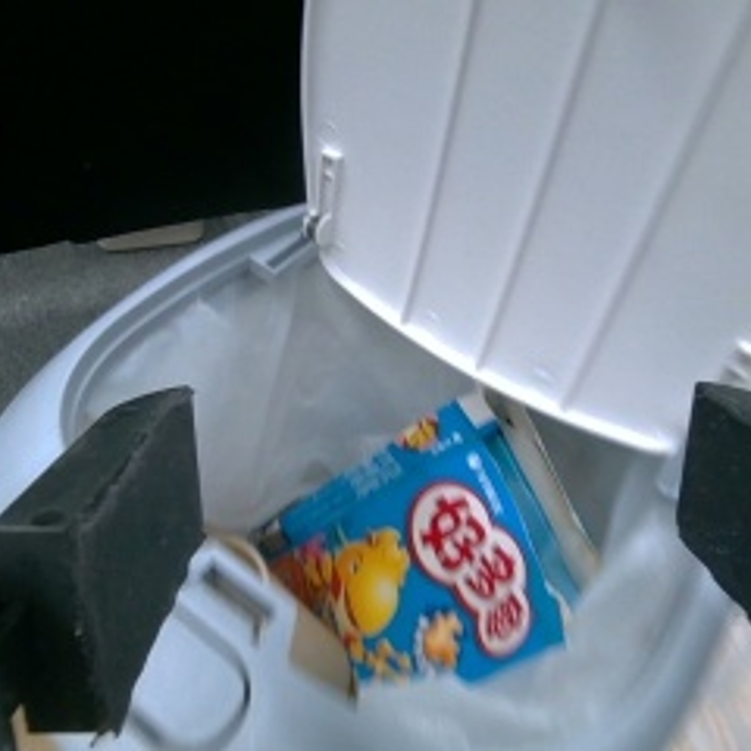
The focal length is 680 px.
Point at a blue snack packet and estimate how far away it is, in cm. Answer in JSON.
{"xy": [424, 577], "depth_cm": 29.3}
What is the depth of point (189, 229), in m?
1.754
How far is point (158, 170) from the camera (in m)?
1.594
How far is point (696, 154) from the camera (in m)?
0.169
